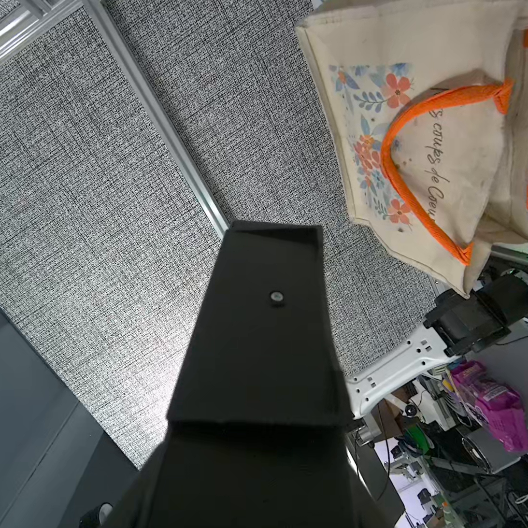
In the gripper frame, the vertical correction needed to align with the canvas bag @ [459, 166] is 30 millimeters up.
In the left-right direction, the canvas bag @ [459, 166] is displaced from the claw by 246 millimeters right.
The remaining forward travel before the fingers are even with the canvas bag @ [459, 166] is 340 millimeters.
